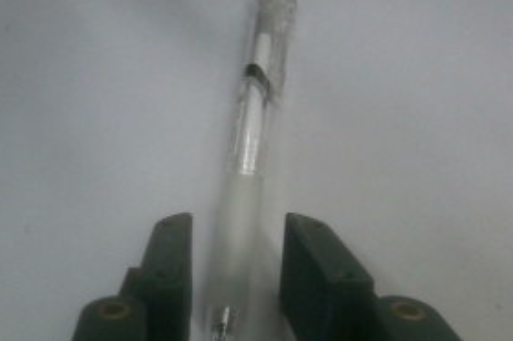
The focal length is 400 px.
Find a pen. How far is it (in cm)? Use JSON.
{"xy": [237, 224], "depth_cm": 11.3}
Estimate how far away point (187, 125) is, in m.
0.137
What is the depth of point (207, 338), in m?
0.107
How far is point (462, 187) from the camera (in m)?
0.119
